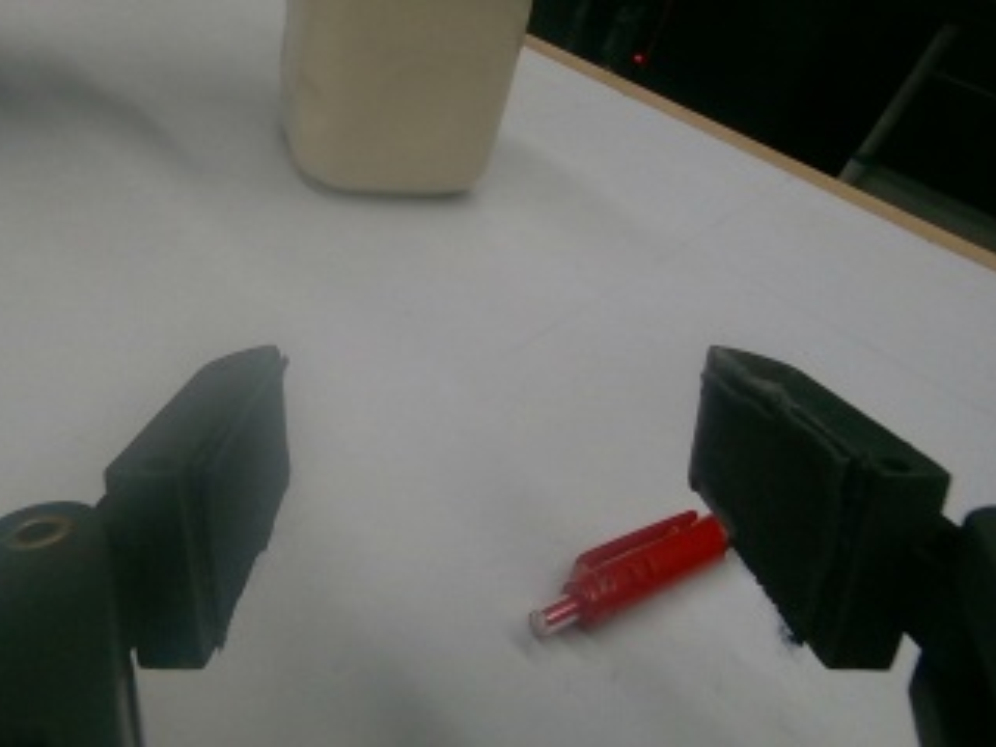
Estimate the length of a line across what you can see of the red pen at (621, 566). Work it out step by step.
Physical size ≈ 1.4 cm
Edge pixels: (609, 543), (638, 598)
Apparent size = √((638 - 609)² + (598 - 543)²) = 62 px
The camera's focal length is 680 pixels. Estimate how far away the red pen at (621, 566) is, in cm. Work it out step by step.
Distance = focal length × physical size / apparent size = 680 × 1.4 / 62 = 15.4 cm
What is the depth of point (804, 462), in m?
0.08
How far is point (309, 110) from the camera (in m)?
0.25
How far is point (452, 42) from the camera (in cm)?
23.4
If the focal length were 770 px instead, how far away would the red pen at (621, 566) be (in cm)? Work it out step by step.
Distance = focal length × physical size / apparent size = 770 × 1.4 / 62 = 17.4 cm
